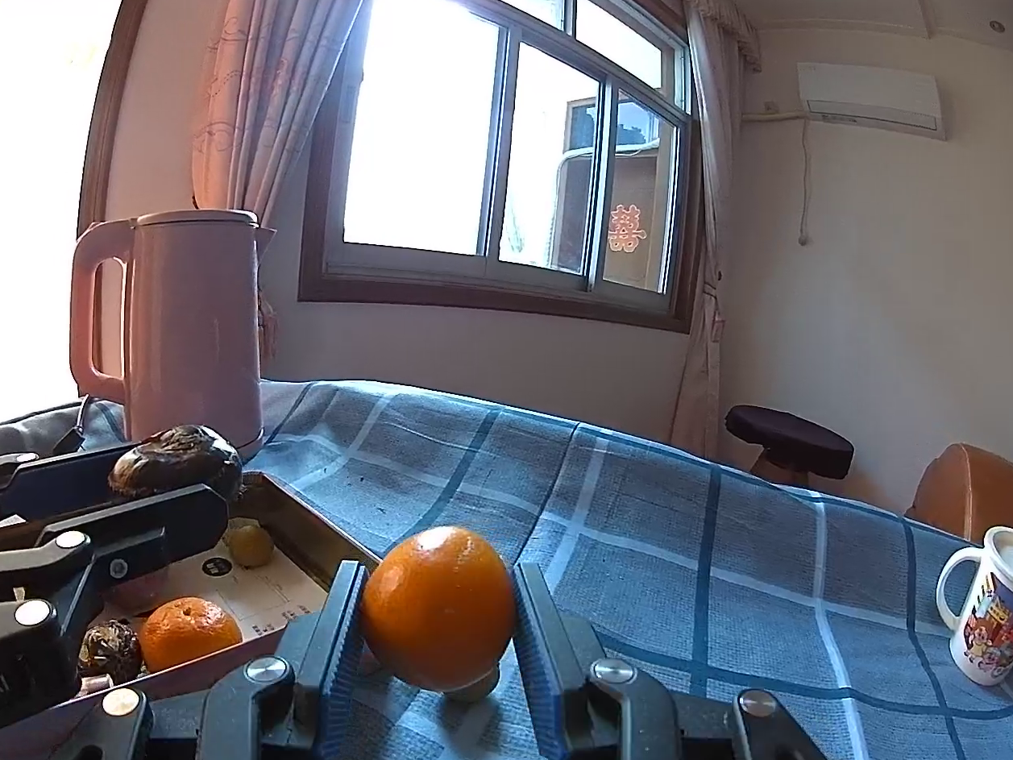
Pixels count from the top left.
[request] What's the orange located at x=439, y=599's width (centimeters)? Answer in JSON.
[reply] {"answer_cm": 3.3}
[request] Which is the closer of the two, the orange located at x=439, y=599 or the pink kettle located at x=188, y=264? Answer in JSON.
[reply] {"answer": "orange"}
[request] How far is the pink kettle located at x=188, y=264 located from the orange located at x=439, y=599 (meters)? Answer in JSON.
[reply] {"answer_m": 0.378}
